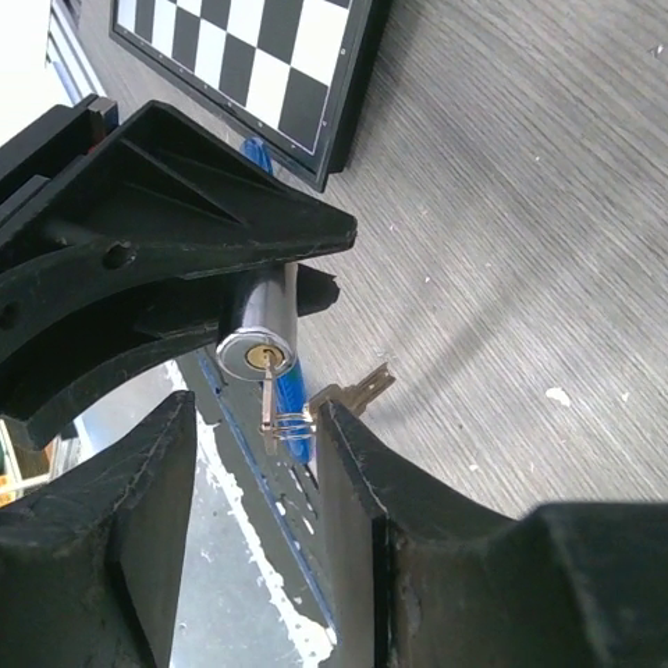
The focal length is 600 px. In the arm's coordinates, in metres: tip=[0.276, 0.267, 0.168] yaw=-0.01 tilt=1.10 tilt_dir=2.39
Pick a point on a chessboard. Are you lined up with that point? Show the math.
Chessboard: pixel (270, 59)
Where the gripper would land if lowered vertically: (587, 327)
Gap right in the image ≈ -0.181 m
Gap up in the image ≈ 0.123 m
Image right, in the arm's axes = (cos(yaw), sin(yaw)) = (cos(-0.01), sin(-0.01)) = (1.000, -0.010)
Image up, in the arm's axes = (-sin(yaw), cos(yaw)) = (0.010, 1.000)
Move = gap right × image right + gap up × image up = -0.181 × (1.000, -0.010) + 0.123 × (0.010, 1.000) = (-0.180, 0.125) m
New position = tip + move = (0.276, 0.267) + (-0.180, 0.125) = (0.096, 0.392) m
Length of the move = √((-0.180)² + 0.125²) = 0.219 m
Lined up (within 0.02 m)? 0.219 ≥ 0.02, so no
